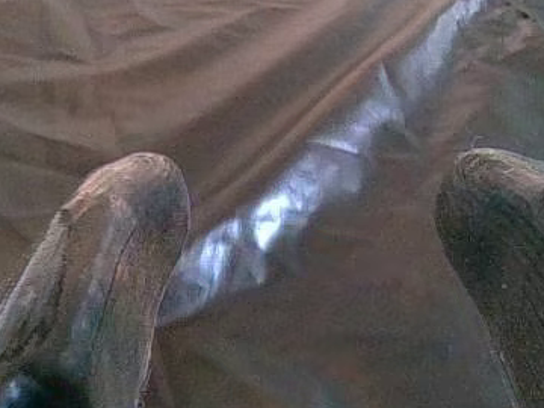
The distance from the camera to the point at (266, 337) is 9 inches.
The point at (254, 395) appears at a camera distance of 9 inches.
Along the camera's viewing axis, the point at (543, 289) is 3 inches out.
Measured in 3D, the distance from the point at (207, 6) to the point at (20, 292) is 19 inches.
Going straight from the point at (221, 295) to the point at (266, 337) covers 1 inch.
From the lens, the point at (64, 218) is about 3 inches away.
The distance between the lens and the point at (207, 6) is 20 inches.
